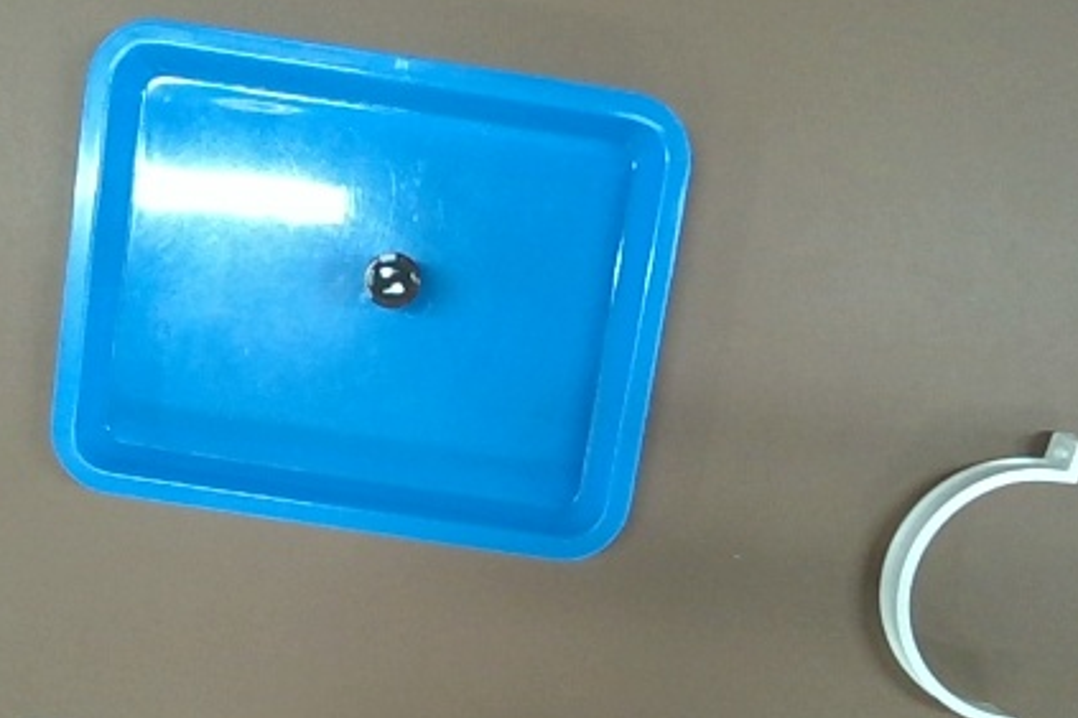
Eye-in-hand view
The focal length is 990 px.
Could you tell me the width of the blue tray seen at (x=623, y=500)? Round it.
About 34 centimeters.
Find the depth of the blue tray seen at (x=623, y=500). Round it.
About 57 centimeters.
